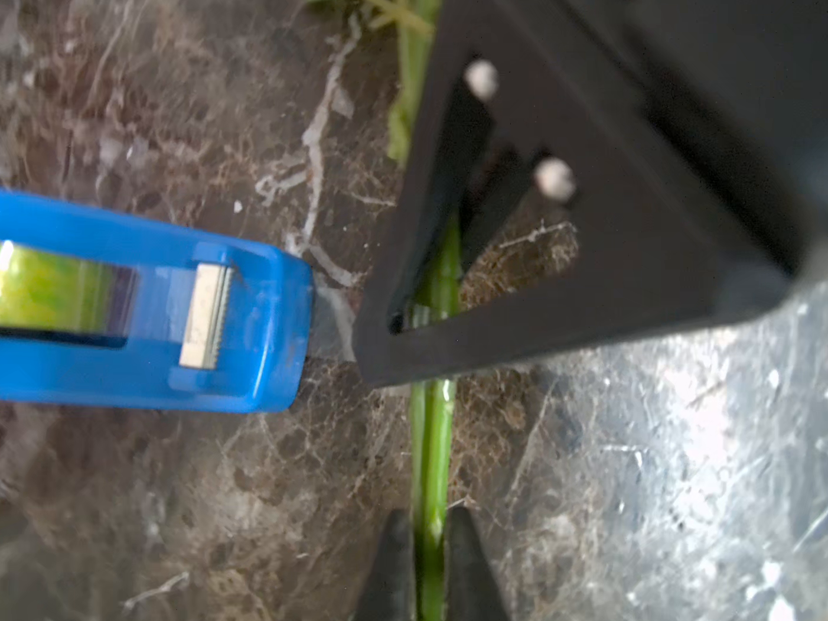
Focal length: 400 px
1. After rotating the image 180 degrees, does the blue tape dispenser seen at (114, 296) appear to the left of the stems seen at (431, 440)?
No
2. Suppose the blue tape dispenser seen at (114, 296) and the stems seen at (431, 440) switched positions. On which side of the stems seen at (431, 440) would the blue tape dispenser seen at (114, 296) then be, left or right?
Right
